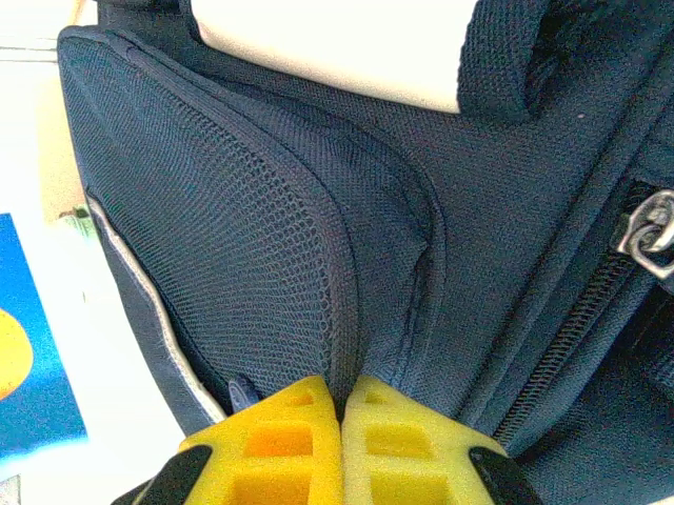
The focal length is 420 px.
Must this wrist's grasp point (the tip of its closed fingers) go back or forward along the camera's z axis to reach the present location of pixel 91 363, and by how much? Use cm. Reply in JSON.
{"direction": "forward", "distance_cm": 58.1}

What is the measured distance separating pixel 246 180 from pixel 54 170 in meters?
0.705

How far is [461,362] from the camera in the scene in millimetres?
119

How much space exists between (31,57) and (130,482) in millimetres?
711

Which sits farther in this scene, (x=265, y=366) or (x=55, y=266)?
(x=55, y=266)

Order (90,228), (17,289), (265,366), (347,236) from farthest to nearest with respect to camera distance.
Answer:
1. (17,289)
2. (90,228)
3. (265,366)
4. (347,236)

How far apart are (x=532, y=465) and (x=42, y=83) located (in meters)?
0.811

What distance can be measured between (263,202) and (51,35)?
28.37 inches

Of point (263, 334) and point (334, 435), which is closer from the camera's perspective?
point (334, 435)

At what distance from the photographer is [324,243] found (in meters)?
0.086

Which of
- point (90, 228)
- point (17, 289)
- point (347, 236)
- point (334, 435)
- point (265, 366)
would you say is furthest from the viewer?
point (17, 289)

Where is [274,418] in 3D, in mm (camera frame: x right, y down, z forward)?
(-11, 29, 72)

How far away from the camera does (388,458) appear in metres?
0.061

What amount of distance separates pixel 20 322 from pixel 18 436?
168 mm

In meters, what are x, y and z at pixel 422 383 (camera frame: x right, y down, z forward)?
(0.027, 0.040, 0.125)

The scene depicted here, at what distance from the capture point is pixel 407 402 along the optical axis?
0.078 meters

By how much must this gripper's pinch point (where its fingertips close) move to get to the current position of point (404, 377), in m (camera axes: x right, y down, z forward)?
(0.020, 0.004, 0.030)

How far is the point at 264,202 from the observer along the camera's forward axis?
9.9 cm

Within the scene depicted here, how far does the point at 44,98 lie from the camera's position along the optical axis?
0.648m

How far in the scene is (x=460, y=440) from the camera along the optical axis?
6.5 centimetres

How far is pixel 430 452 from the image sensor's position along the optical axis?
0.065m

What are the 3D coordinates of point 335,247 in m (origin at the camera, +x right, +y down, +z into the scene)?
(0.000, -0.001, 0.086)

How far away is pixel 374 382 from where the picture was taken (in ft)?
0.287

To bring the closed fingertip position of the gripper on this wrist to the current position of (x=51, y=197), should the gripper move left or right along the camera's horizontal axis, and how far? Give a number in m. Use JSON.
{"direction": "left", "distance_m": 0.452}

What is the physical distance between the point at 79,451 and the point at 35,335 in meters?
0.203

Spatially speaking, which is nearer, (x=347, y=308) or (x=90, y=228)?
(x=347, y=308)

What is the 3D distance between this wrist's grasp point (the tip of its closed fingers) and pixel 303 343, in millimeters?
15
